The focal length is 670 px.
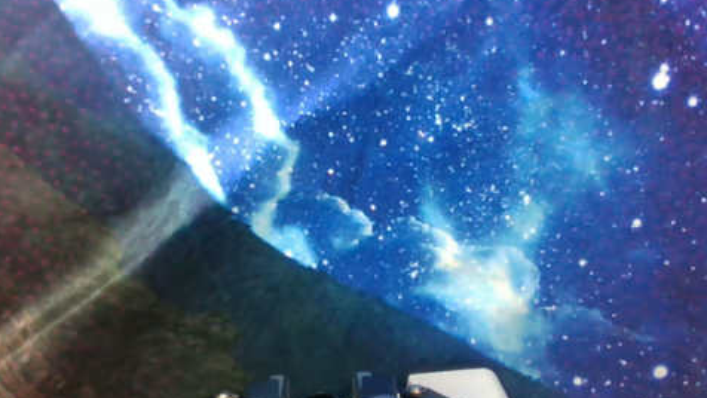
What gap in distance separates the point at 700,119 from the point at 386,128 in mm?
139

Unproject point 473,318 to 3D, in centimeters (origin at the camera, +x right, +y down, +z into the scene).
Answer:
(5.8, 5.8, 32.8)

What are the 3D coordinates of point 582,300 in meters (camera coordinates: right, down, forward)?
(0.111, 0.049, 0.328)

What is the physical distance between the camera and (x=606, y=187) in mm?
310

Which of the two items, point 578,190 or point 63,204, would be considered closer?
point 63,204

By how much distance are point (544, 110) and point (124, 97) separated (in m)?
0.179

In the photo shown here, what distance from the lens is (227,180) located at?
0.958 feet

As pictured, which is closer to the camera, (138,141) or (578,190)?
(138,141)

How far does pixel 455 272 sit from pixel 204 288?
0.118 meters

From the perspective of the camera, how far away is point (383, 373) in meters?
0.334

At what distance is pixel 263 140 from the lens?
287 mm

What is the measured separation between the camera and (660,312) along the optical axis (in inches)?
13.15

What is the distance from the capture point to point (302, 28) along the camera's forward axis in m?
0.274

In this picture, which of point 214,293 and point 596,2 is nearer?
point 596,2

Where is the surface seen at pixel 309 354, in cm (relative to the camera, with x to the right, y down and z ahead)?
(-2.1, 7.6, 32.7)

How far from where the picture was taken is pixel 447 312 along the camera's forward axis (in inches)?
12.81

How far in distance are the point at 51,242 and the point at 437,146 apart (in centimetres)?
17.6

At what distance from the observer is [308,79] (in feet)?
0.922

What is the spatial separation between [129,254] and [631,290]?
23.7cm

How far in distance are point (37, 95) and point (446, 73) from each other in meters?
0.170

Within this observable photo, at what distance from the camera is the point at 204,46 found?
0.273 metres
